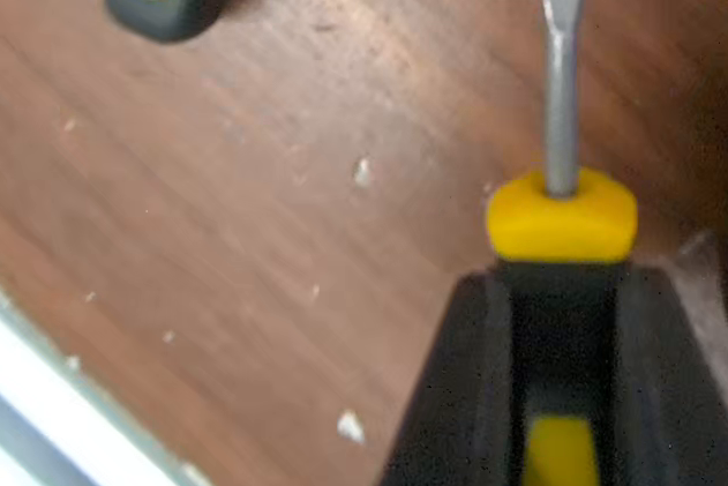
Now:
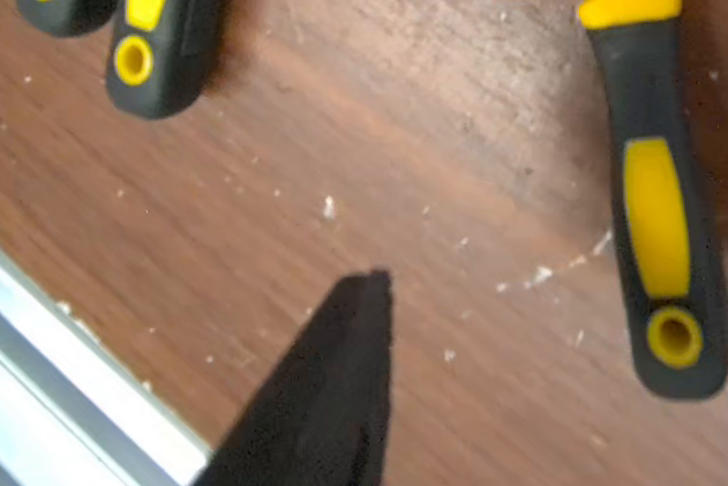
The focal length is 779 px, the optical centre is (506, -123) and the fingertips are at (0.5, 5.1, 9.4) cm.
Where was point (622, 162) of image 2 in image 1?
out of view
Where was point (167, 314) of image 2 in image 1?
[115, 279]
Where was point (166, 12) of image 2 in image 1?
out of view
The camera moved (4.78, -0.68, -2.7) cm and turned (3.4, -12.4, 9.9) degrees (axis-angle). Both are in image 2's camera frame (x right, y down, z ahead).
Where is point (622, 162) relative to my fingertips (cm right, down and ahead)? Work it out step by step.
Match in image 1: out of view, so can't triangulate
Estimated depth ≈ 12.4 cm
Right of the camera ≈ 1.8 cm
Down from the camera ≈ 4.2 cm
From the fingertips = (right, down, depth) - fingertips = (1.8, 4.2, 12.4) - (0.5, 5.1, 9.4) = (1.3, -0.9, 3.0) cm
Would closing now pinch that exact spot? no
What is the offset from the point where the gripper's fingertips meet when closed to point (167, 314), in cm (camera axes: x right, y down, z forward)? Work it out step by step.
Match in image 1: (115, 279)
Lens distortion: small
Without the rotation = (115, 279) rotated by (-3.4, 12.4, -9.9) degrees = (372, 354)
Shift in x = 372 - 167 = 205 px
Pixels from centre = 372 - 506 = -134 px
Depth = (focal length · move right - pixels from centre · move ahead) / shift = (779 · 4.78 - (-134) · (-2.7)) / 205 = (3723.62 - 361.8) / 205 = 3361.82 / 205 = 16.4 cm
Right of the camera ≈ -7.2 cm
Down from the camera ≈ 8.6 cm
From the fingertips = (right, down, depth) - fingertips = (-7.2, 8.6, 16.4) - (0.5, 5.1, 9.4) = (-7.7, 3.5, 7.0) cm
Would closing now pinch that exact spot? no
